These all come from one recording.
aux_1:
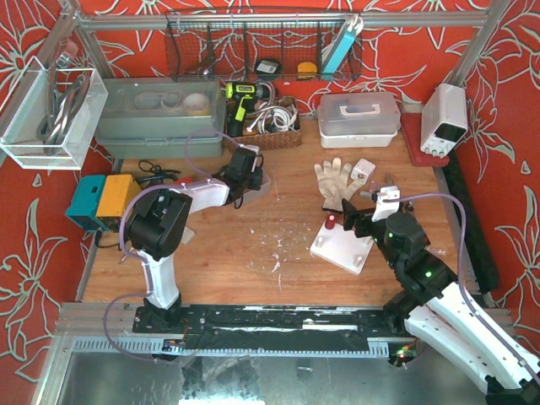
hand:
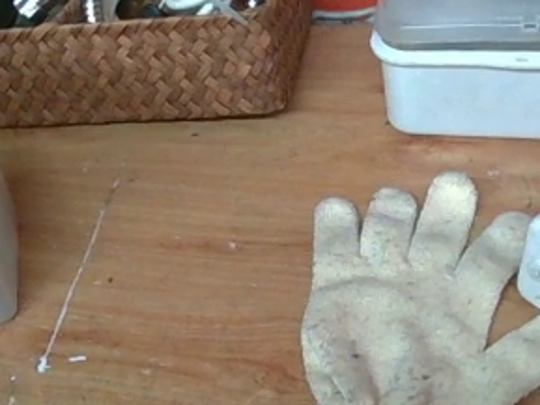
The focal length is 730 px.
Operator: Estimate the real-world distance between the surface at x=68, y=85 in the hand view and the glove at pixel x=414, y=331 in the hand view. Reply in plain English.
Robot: Close to 12.0 inches.
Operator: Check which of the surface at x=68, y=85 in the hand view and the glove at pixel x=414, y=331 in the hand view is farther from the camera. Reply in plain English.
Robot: The surface at x=68, y=85 in the hand view lies farther out.
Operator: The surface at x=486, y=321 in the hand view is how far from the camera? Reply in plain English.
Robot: 14.8 inches.
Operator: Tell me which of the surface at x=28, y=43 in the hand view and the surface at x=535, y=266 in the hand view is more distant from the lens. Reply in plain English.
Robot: That would be the surface at x=28, y=43 in the hand view.
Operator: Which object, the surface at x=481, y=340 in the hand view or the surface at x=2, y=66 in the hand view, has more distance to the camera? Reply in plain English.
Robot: The surface at x=2, y=66 in the hand view lies farther out.
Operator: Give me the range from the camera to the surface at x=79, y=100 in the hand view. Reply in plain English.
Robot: The surface at x=79, y=100 in the hand view sits about 21.0 inches away.
